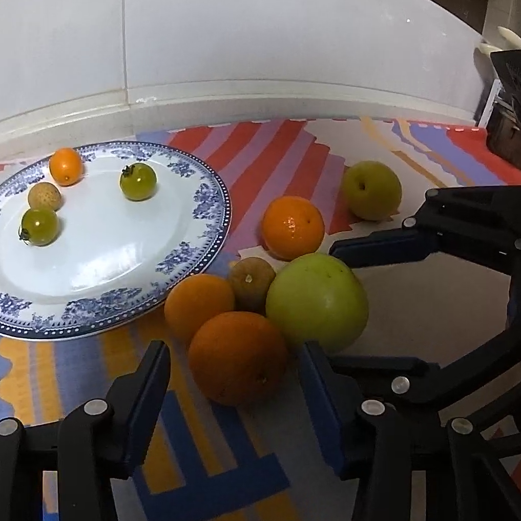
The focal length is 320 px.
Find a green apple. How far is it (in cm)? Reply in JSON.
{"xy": [315, 299], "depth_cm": 12.9}
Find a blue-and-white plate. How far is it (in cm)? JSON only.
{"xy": [116, 258], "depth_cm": 19.0}
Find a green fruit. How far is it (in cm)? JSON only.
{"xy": [139, 179], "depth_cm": 21.8}
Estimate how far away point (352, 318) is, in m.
0.130
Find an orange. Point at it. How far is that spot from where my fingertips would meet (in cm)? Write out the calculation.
Where the fingertips would meet: pixel (233, 349), depth ≈ 13.1 cm
Orange: pixel (238, 355), depth ≈ 11.6 cm
Forward = object depth − fingertip depth = 11.6 − 13.1 = -1.5 cm
Right of the fingertips ≈ 0.2 cm
Down from the fingertips ≈ -0.2 cm
Total distance = √(forward² + right² + down²) = √((-1.5)² + 0.2² + (-0.2)²) = 1.5 cm
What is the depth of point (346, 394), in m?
0.081
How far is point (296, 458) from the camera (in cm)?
11.9
